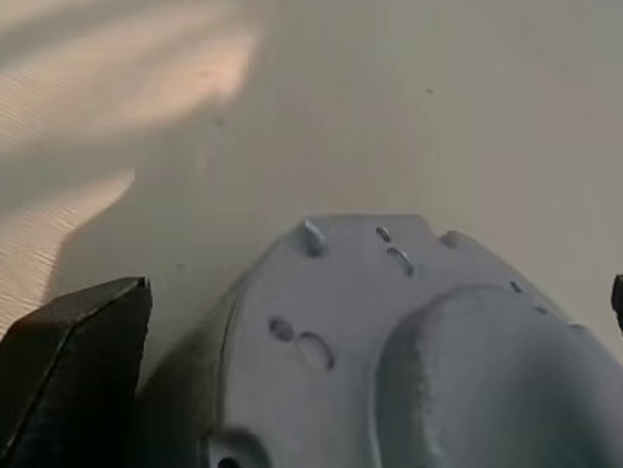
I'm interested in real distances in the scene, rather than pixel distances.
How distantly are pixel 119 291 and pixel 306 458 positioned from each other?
1.37 inches

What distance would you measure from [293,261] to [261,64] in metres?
0.099

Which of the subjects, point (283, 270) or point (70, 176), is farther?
point (70, 176)

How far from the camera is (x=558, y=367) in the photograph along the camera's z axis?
9.3 cm

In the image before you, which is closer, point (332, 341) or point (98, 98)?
point (332, 341)

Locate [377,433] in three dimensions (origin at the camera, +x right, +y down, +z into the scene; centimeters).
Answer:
(0.7, 2.2, 7.7)

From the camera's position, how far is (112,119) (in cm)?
14.0

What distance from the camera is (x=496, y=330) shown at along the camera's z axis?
0.092m

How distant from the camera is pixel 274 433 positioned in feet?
0.229

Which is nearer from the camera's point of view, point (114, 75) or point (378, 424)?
point (378, 424)

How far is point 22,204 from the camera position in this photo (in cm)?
11.7

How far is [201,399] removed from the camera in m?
0.079

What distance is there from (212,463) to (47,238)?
0.209 feet

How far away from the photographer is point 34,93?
0.133 metres

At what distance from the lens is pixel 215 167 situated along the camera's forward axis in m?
0.150

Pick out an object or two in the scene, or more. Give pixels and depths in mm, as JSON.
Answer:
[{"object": "motor housing", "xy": [449, 415], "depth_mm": 78}]

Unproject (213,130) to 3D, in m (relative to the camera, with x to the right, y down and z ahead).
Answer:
(-0.022, -0.023, 0.156)
